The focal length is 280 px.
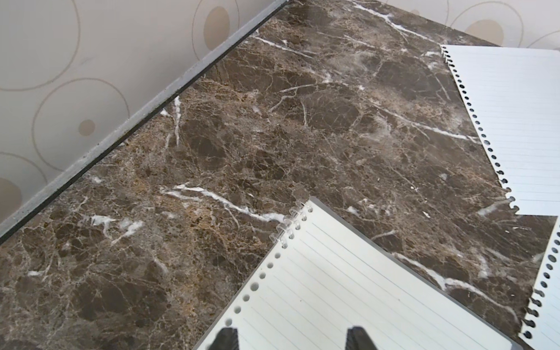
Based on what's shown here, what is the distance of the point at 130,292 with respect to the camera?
21.5 cm

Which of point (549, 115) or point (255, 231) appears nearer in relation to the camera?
point (255, 231)

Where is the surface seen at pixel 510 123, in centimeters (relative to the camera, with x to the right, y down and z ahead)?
(26.8, -5.6, 32.2)

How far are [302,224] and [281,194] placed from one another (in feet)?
0.114

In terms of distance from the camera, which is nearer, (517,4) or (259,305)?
(259,305)

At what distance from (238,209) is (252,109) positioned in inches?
4.70

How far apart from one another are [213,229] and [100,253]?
0.292 ft

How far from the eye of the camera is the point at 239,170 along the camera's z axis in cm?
27.8

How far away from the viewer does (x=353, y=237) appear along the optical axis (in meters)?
0.240

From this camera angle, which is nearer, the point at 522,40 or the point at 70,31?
the point at 70,31

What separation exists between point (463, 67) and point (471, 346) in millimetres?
327

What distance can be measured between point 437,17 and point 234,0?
1.076 ft

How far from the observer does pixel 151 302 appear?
211mm

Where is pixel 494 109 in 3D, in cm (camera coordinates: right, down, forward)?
(25.8, -7.4, 33.4)

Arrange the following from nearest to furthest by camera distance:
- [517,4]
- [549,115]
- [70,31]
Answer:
[70,31] < [549,115] < [517,4]

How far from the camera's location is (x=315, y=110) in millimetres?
326

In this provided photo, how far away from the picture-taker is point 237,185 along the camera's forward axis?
0.880ft

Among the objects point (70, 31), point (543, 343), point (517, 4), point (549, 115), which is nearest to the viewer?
point (543, 343)

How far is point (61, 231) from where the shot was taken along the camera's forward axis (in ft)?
0.788

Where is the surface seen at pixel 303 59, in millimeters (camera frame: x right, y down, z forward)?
(31, -140, 374)

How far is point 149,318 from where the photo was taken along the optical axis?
0.673 feet

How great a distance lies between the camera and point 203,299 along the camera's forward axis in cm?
21.3

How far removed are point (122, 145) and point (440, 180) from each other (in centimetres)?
31.9
